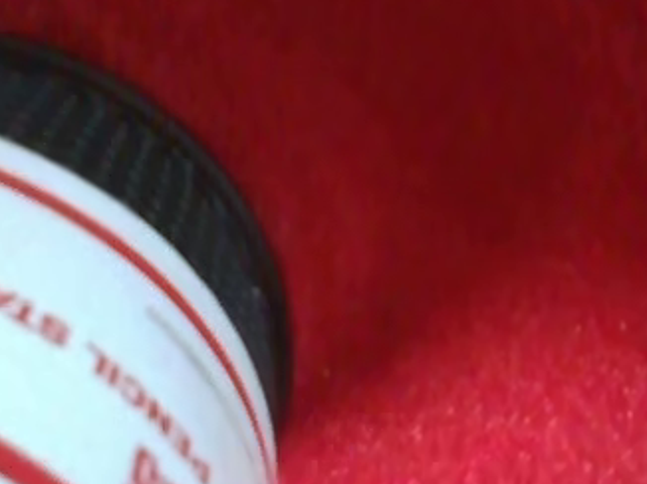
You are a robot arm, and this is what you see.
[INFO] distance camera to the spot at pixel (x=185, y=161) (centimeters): 13.5
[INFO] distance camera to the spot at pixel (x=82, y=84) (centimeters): 13.4
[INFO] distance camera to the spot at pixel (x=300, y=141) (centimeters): 14.8
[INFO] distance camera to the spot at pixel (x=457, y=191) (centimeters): 15.0
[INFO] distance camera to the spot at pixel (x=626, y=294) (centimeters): 15.5
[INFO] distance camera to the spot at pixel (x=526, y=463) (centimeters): 16.3
